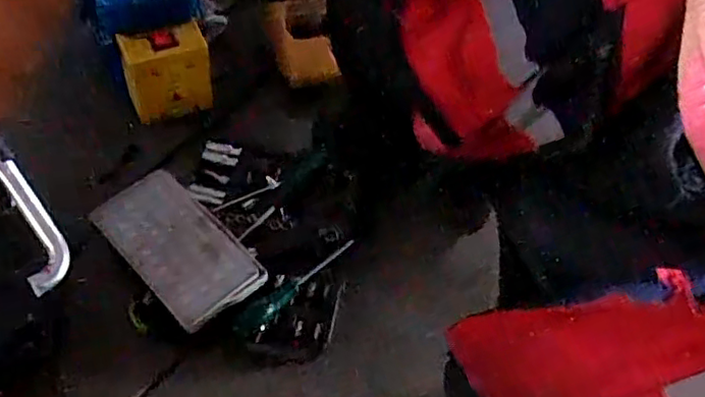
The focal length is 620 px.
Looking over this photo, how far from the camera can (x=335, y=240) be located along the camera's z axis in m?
0.81

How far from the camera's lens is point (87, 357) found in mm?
702

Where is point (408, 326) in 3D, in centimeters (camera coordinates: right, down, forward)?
(6.7, 15.5, 75.5)

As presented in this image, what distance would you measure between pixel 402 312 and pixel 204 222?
274 mm

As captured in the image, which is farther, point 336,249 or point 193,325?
point 336,249

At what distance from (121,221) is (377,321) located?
0.34m

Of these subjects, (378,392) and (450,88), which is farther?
(378,392)

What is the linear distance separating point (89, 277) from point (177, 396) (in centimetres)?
18.2

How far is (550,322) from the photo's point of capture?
231 mm

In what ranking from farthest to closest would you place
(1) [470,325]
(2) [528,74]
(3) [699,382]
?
(1) [470,325]
(2) [528,74]
(3) [699,382]

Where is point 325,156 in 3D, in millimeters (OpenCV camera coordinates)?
(-39, -61, 902)

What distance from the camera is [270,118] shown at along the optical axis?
91.9 centimetres

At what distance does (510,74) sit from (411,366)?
0.53 metres

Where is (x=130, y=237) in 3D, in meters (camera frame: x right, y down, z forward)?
(-0.272, 0.048, 0.761)

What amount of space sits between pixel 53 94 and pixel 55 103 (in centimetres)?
1.4

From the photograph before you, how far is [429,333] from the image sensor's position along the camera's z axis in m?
0.74

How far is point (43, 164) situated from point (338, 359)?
47.8 cm

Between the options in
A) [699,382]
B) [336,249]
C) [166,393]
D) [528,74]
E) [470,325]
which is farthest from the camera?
[336,249]

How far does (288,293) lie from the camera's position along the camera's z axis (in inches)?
30.23

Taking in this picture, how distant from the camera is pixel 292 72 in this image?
0.93 meters

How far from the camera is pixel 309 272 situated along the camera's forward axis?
78.5 cm

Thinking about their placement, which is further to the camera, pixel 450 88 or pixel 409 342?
pixel 409 342

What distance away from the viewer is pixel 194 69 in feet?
2.78
